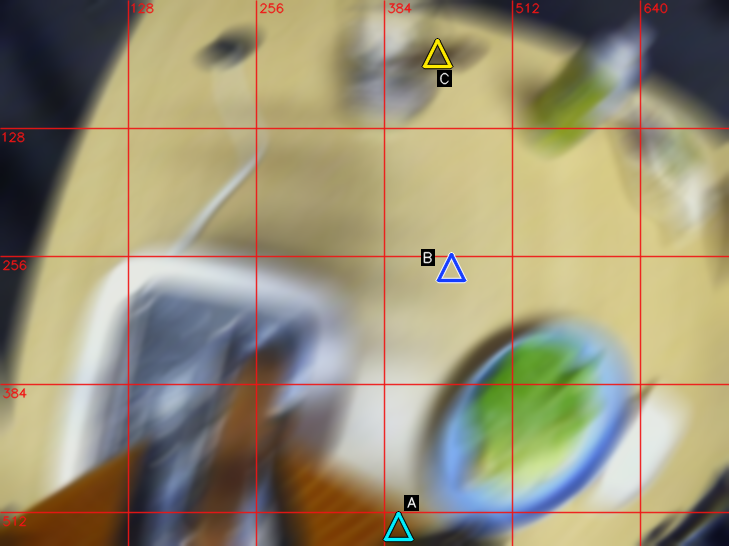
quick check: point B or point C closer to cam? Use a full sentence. Of point C and point B, the one nearer the lens is point C.
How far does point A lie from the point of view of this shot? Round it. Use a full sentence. The camera is separated from point A by 9 cm.
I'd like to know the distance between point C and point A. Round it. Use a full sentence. The vector from point C to point A has a length of 29 cm.
